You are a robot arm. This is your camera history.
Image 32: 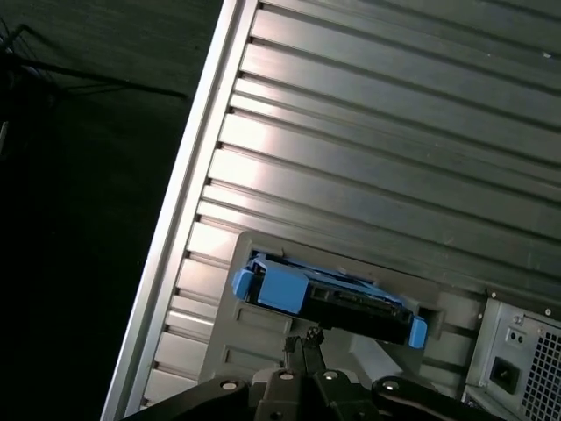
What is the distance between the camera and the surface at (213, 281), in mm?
approx. 359 millimetres
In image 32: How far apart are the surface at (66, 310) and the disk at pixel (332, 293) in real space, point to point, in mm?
approx. 1237 millimetres
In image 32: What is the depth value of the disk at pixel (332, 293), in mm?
approx. 209 millimetres
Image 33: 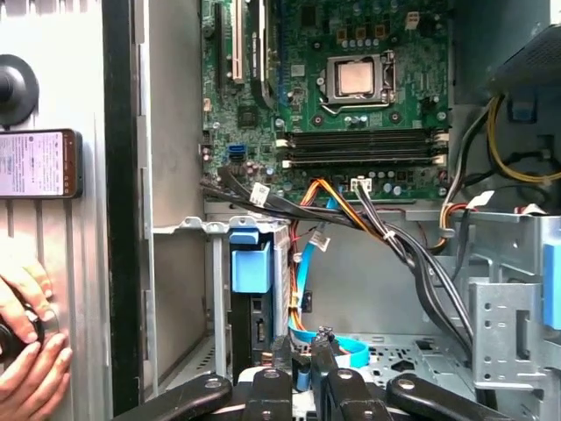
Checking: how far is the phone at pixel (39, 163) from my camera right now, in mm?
approx. 395 millimetres
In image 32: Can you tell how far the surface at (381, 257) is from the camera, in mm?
approx. 364 millimetres
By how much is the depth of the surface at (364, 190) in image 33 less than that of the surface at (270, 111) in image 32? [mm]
58 millimetres
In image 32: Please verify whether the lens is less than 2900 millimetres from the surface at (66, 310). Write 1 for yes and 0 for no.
1
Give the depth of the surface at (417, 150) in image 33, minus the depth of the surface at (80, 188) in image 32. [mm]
-827 millimetres
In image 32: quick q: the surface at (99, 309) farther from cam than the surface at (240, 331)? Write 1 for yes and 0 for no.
1
